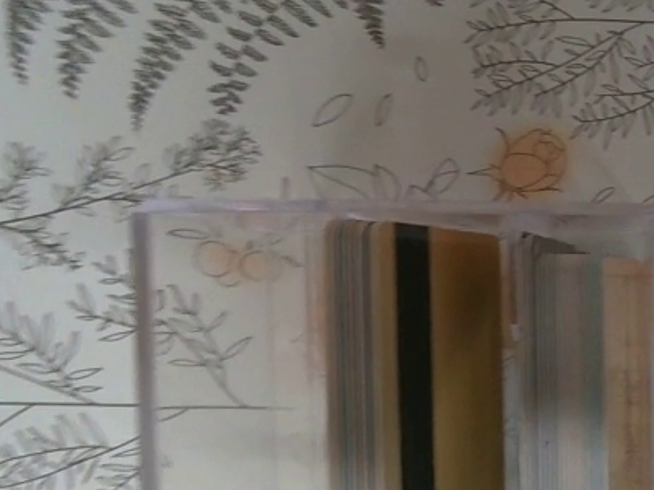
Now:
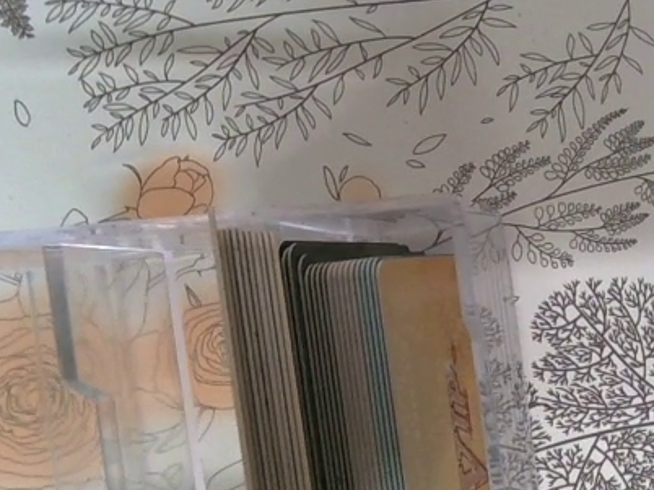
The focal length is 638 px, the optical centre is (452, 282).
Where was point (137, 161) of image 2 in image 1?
[507, 127]
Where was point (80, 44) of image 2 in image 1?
[478, 19]
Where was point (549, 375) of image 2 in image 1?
out of view
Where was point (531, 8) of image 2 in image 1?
out of view
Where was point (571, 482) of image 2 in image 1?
out of view
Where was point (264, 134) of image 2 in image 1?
[615, 123]
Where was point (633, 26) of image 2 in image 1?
out of view
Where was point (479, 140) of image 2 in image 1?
out of view
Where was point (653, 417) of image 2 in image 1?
out of view
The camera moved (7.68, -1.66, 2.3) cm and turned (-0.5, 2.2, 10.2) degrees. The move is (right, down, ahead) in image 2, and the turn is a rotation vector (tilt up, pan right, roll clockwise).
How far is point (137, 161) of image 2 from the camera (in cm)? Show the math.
In image 1: (507, 127)
Lens distortion: small
Corrected for the turn = (507, 127) rotated by (0.5, -2.2, -10.2) degrees = (454, 116)
Disparity in x = 454 - 137 = 317 px
Pixels from centre = 454 - 452 = 2 px
Depth = (focal length × move right - pixels from centre × move ahead) / disparity = (638 × 7.68 - 2 × 2.3) / 317 = (4899.84 - 4.6) / 317 = 4895.24 / 317 = 15.4 cm
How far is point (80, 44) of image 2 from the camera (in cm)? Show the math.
In image 1: (478, 19)
Lens distortion: small
Corrected for the turn = (478, 19) rotated by (0.5, -2.2, -10.2) degrees = (406, 14)
Disparity in x = 406 - 80 = 326 px
Pixels from centre = 406 - 452 = -46 px
Depth = (focal length × move right - pixels from centre × move ahead) / disparity = (638 × 7.68 - (-46) × 2.3) / 326 = (4899.84 - (-105.8)) / 326 = 5005.64 / 326 = 15.4 cm
